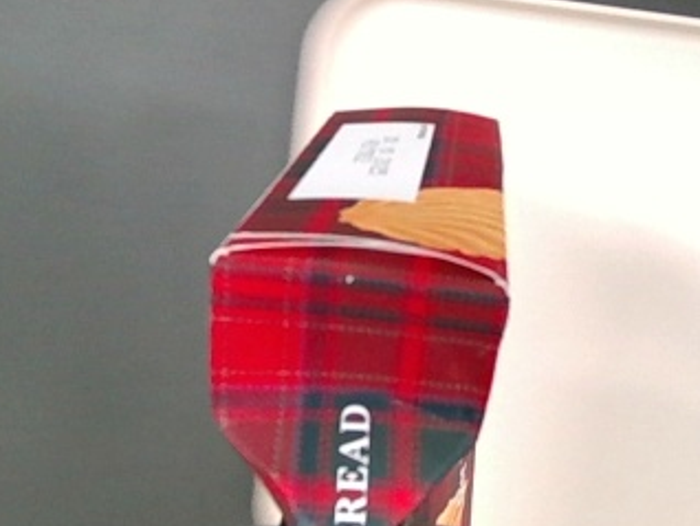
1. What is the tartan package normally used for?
Holding packaged food
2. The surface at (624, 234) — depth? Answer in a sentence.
The surface at (624, 234) lies at roughly 14.2in from the camera.
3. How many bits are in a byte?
Eight bits
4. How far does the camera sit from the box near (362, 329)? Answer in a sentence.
The picture puts the box near (362, 329) at a depth of 4.7in.
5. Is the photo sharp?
No, it is somewhat blurry and low in detail.
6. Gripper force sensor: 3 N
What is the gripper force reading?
The gripper force sensor reads 3 N.
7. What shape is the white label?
The white label is a four-sided patch, roughly rectangular.
